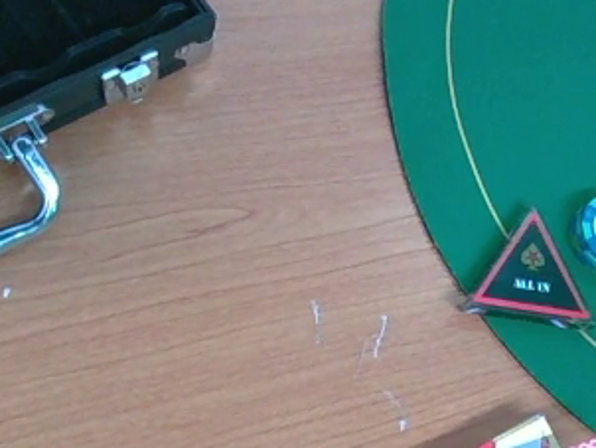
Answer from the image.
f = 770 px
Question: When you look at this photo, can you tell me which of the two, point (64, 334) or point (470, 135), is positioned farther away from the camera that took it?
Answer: point (470, 135)

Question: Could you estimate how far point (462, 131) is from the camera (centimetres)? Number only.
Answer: 39.6

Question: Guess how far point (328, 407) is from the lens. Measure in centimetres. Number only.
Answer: 33.4

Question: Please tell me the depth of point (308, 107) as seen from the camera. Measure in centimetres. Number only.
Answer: 39.0

